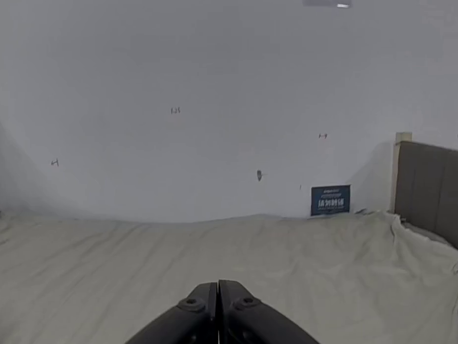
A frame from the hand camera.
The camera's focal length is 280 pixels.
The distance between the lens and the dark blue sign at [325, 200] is 115.1cm.
